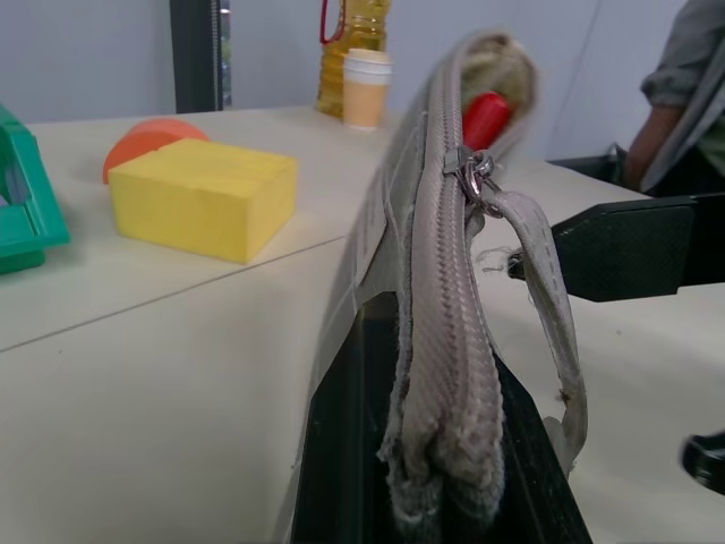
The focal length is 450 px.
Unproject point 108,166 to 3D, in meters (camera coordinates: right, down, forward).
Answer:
(-0.213, -0.089, 0.371)

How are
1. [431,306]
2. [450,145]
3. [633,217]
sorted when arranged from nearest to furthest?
[431,306], [450,145], [633,217]

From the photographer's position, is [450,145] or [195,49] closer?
[450,145]

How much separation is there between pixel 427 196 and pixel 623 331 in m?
0.254

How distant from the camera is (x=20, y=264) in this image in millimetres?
257

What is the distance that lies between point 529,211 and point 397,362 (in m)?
0.038

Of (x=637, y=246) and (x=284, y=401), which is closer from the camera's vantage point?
(x=637, y=246)

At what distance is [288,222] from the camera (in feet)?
1.203

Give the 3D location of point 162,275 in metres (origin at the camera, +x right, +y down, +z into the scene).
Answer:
(-0.125, 0.002, 0.278)

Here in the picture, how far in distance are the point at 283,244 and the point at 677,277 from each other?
253 mm

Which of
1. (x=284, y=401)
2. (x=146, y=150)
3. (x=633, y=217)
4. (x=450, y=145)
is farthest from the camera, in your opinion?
(x=146, y=150)

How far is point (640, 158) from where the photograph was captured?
90.7cm

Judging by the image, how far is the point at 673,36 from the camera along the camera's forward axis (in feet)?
2.816

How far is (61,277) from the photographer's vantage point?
263 millimetres

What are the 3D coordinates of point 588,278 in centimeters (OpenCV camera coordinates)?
(6.5, 0.2, 12.9)

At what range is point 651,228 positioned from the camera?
0.128 meters

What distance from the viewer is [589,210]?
0.132 meters

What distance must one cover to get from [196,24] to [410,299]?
962mm

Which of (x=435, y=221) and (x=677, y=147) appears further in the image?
(x=677, y=147)

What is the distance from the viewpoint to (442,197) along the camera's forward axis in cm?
7.9

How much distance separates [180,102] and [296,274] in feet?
2.686

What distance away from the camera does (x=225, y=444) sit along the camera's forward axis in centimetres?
17.8

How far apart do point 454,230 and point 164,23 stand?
1025 millimetres
